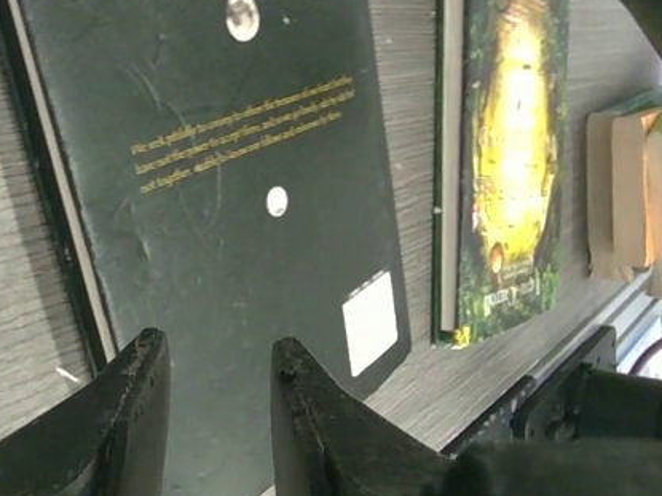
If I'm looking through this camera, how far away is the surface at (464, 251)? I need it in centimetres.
35.3

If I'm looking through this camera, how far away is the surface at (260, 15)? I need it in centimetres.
21.5

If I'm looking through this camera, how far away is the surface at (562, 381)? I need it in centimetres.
51.4

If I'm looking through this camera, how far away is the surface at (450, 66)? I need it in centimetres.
34.7

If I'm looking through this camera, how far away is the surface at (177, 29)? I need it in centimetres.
18.8

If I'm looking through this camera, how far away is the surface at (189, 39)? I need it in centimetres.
19.2

